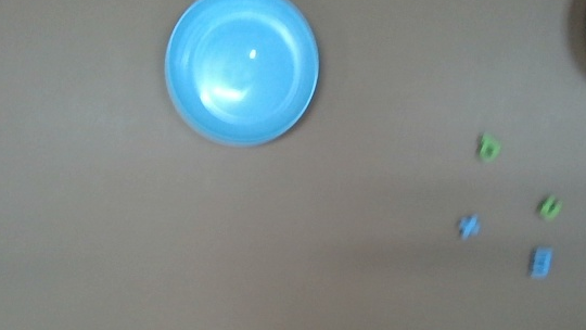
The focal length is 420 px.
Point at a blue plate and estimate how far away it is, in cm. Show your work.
Pixel: (243, 56)
Edges: (165, 65), (318, 65)
Apparent size = 318 - 165 = 153 px
Real size ≈ 20.0 cm
Distance from the camera = focal length * real size / apparent size = 420 * 20.0 / 153 = 54.9 cm
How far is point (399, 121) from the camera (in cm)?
58.5
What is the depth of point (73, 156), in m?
0.59
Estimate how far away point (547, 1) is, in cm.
56.1
